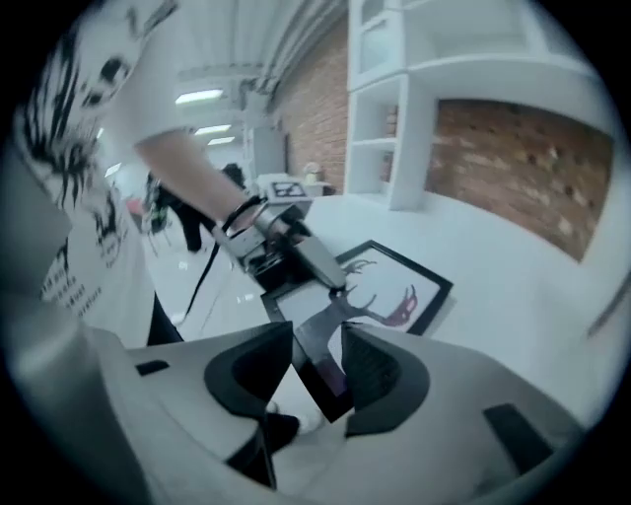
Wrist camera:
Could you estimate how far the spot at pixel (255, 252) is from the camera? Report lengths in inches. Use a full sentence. The camera is separated from the spot at pixel (255, 252) by 6.6in.
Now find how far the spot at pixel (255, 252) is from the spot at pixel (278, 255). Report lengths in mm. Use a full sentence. The actual distance between the spot at pixel (278, 255) and the spot at pixel (255, 252) is close to 32mm.
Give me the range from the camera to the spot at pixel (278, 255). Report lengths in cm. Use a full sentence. From the viewpoint of this photo, the spot at pixel (278, 255) is 19.1cm away.
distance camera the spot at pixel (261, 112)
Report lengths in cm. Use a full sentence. Along the camera's viewing axis, the spot at pixel (261, 112) is 273.8cm out.
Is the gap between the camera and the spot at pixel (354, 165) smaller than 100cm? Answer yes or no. yes
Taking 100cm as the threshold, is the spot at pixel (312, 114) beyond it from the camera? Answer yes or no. yes
